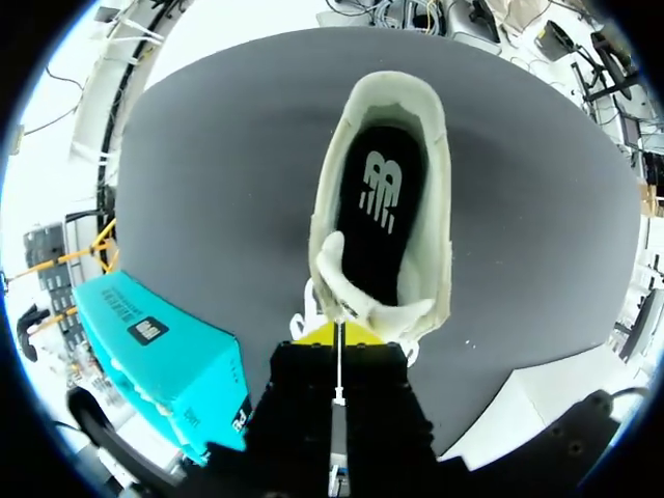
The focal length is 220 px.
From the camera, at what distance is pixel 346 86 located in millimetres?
180

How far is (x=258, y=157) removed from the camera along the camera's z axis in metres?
0.210

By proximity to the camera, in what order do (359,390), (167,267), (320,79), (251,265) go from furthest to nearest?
(167,267)
(251,265)
(320,79)
(359,390)

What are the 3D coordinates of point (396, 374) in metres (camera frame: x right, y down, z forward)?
(0.023, 0.049, 0.070)

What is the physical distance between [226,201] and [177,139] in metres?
0.146

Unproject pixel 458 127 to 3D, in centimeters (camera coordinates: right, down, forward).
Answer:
(11.9, -11.5, 16.8)

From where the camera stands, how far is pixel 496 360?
7.98 inches

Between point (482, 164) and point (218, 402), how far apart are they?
418 millimetres

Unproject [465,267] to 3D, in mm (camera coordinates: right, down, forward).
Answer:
(130, 22, 193)

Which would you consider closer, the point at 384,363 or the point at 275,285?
the point at 384,363

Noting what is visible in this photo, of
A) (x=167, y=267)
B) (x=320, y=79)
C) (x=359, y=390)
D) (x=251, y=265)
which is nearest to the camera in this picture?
(x=359, y=390)

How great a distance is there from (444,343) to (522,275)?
0.122m

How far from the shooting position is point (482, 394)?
0.705 ft

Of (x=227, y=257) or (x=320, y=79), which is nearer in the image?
(x=320, y=79)

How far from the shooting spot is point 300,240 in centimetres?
21.8

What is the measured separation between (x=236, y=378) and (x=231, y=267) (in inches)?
6.77

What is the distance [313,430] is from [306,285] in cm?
18.0

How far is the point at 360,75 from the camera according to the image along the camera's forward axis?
0.174 metres

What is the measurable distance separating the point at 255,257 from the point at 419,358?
0.223 meters

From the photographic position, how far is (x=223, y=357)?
0.736 feet

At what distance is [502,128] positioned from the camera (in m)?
0.155

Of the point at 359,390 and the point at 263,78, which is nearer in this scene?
the point at 359,390

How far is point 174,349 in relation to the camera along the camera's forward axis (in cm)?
19.6
